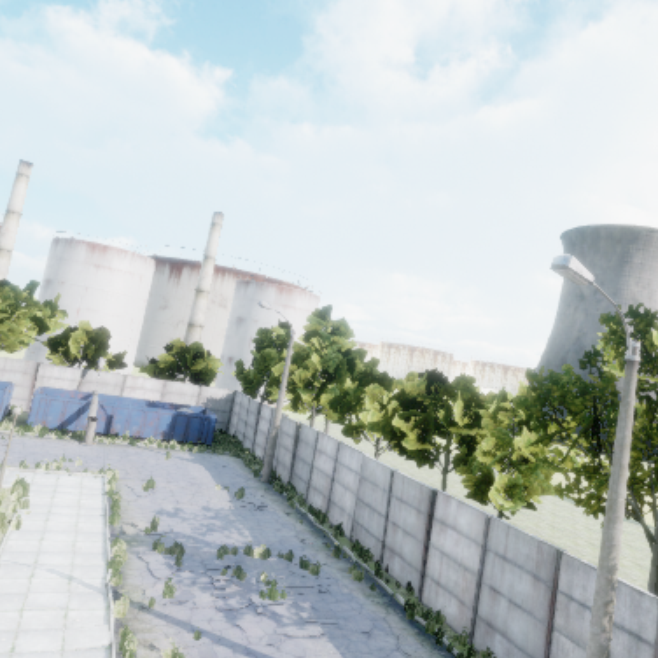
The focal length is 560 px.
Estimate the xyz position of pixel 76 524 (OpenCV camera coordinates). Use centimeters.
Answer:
(-923, 716, 2162)

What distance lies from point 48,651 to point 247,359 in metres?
67.8

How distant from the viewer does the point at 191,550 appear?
68.2 feet

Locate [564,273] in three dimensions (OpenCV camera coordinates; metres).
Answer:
(4.78, -1.11, 10.99)

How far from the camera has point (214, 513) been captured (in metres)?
25.6

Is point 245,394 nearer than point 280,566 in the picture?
No

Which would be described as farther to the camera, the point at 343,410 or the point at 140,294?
the point at 140,294

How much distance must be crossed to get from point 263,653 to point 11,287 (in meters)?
41.9

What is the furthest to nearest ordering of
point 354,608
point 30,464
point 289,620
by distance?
point 30,464
point 354,608
point 289,620

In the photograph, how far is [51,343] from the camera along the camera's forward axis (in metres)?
44.6

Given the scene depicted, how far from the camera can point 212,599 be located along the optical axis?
17.1m

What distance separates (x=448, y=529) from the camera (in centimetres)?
1856

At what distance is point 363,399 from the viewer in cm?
3164

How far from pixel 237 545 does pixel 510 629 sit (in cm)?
1076

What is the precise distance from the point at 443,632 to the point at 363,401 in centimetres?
1687

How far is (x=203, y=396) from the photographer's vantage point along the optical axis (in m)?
48.1

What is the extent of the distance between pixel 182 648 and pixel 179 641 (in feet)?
1.17

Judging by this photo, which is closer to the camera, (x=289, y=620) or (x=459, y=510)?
(x=289, y=620)

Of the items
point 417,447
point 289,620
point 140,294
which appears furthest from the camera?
point 140,294

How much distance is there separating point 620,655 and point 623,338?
8.20 m

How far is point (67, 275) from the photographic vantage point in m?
72.1

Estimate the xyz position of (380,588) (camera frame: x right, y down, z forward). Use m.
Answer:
(1.88, 9.06, 19.94)

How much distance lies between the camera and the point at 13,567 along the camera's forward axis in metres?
17.2
